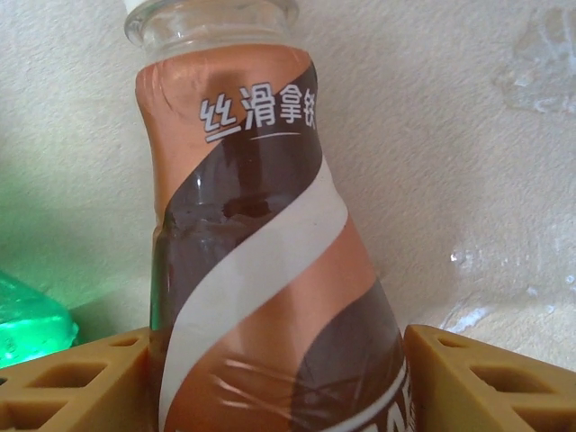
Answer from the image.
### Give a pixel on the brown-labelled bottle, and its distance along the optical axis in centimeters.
(262, 271), 6.0 centimetres

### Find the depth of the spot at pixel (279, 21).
7.2 centimetres

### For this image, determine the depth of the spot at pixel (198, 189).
6.3 centimetres

